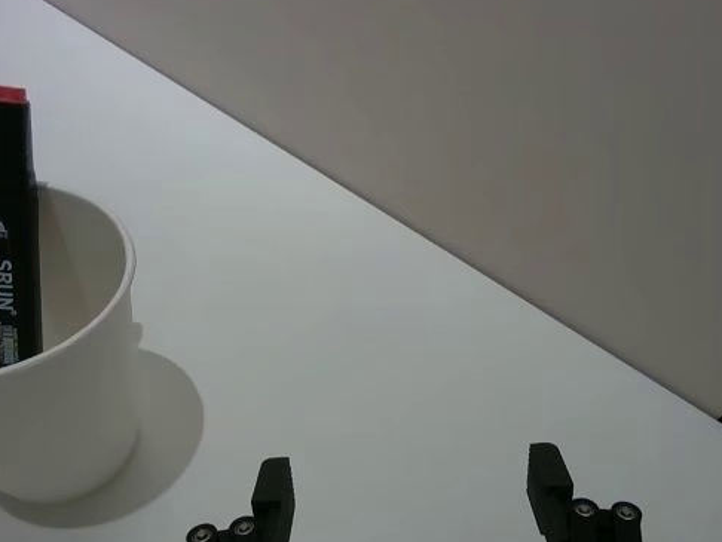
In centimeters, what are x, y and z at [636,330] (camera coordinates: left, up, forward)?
(-15.9, -3.4, 32.6)

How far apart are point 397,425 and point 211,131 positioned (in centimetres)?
25.8

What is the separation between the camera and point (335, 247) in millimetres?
377

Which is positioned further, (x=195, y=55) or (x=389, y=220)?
(x=195, y=55)

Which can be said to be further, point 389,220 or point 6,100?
point 389,220

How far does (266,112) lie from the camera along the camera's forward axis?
44.1 cm

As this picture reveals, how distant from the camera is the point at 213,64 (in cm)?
45.4

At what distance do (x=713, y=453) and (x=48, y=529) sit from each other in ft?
1.096

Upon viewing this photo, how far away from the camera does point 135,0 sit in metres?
0.475

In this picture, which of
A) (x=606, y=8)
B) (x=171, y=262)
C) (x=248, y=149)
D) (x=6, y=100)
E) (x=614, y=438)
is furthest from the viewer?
(x=248, y=149)

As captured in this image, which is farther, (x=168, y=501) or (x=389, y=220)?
(x=389, y=220)

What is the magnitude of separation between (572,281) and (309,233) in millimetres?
167

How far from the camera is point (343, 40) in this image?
1.175 feet

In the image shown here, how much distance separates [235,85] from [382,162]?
13.9 cm

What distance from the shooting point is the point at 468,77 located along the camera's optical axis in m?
0.314

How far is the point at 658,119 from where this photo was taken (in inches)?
10.14

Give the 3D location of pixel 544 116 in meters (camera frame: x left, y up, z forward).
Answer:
(-0.093, 0.078, 0.295)

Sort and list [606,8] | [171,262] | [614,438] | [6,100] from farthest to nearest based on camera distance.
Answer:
[171,262], [614,438], [606,8], [6,100]

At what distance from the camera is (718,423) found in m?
0.309

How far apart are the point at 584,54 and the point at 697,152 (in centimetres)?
6.7

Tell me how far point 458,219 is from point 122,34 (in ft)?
1.112

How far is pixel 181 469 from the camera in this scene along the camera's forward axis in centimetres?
28.4

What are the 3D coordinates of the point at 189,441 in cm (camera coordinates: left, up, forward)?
(8.6, -8.6, 29.4)
